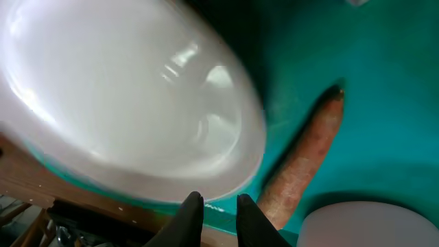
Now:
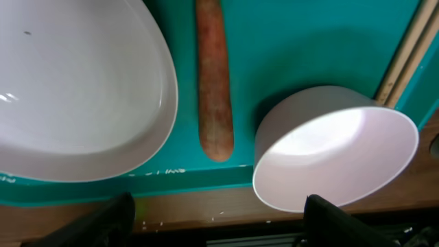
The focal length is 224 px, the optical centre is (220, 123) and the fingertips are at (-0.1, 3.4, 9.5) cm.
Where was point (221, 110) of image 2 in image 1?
[292, 198]
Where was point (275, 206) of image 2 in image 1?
out of view
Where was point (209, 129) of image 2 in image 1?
[273, 207]
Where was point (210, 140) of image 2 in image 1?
[268, 215]
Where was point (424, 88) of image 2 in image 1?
out of view
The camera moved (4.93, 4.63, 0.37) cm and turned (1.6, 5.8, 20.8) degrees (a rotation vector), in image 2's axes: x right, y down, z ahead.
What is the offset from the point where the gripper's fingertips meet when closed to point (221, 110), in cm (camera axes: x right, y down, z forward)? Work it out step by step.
In image 1: (292, 198)
Lens distortion: small
Without the rotation = (292, 198) rotated by (-1.6, -5.8, -20.8) degrees = (291, 177)
Parallax in x = 291 - 221 = 70 px
Pixels from centre = 291 - 220 = 71 px
Depth = (focal length * move right - pixels from centre * move ahead) / parallax = (224 * 4.93 - 71 * 0.37) / 70 = (1104.32 - 26.27) / 70 = 1078.05 / 70 = 15.4 cm
Right of the camera = (x - centre x) * depth / focal length = (221 - 220) * 15.4 / 224 = 0.1 cm
Down from the camera = (y - centre y) * depth / focal length = (110 - 123) * 15.4 / 224 = -0.9 cm
From the fingertips = (right, down, depth) - fingertips = (0.1, -0.9, 15.4) - (-0.1, 3.4, 9.5) = (0.2, -4.3, 5.9) cm
Between the fingers? no
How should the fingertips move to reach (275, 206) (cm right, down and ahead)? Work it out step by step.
In image 1: out of view, so can't triangulate
Estimated depth ≈ 19.4 cm
Right of the camera = (x - centre x) * depth / focal length = (275 - 220) * 19.4 / 224 = 4.8 cm
Down from the camera = (y - centre y) * depth / focal length = (206 - 123) * 19.4 / 224 = 7.2 cm
From the fingertips = (right, down, depth) - fingertips = (4.8, 7.2, 19.4) - (-0.1, 3.4, 9.5) = (4.9, 3.8, 9.9) cm
Between the fingers? no
